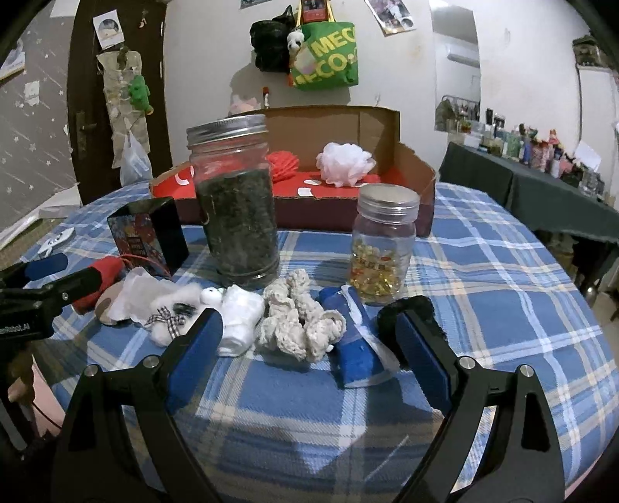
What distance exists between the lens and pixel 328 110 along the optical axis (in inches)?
16.13

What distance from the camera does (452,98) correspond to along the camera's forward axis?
95.3cm

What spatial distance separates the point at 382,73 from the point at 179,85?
4.300 ft

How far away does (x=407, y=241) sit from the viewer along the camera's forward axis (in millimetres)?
144

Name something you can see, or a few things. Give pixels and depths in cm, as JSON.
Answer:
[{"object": "tall dark-filled jar", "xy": [238, 201], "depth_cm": 14.9}, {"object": "checked bow", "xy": [173, 317], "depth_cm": 13.6}]

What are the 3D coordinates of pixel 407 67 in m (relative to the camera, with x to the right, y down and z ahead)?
(0.538, -0.967, 0.932)

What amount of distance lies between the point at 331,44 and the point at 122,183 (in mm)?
1338

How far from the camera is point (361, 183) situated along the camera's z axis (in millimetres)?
409

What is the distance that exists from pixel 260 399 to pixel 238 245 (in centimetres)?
10.2

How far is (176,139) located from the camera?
1.409 metres

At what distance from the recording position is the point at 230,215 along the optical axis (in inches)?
5.96

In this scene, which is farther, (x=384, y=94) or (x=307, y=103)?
(x=307, y=103)

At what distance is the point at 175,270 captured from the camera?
0.205m

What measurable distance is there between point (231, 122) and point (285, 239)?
14.3cm

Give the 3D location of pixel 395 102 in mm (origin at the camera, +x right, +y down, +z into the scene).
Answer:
(474, -781, 1060)

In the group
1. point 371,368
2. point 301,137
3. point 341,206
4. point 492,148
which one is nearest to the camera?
point 371,368

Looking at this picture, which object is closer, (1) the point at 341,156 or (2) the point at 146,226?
(2) the point at 146,226

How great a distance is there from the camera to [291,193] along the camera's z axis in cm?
36.0
